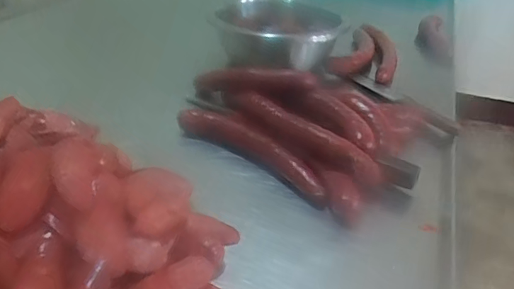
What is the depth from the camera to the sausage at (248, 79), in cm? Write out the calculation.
Edge pixels: (194, 79), (316, 79)
True size across the view: about 19.1 cm
Size in pixels = 316 - 194 = 122 px
Focal length: about 450 px
Depth = focal length * true size / size in pixels = 450 * 19.1 / 122 = 70.5 cm
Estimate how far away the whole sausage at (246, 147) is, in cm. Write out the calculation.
Edge pixels: (180, 112), (325, 195)
True size across the view: about 23.4 cm
Size in pixels = sqrt((325 - 180)^2 + (195 - 112)^2) = 167 px
Depth = focal length * true size / size in pixels = 450 * 23.4 / 167 = 63.1 cm
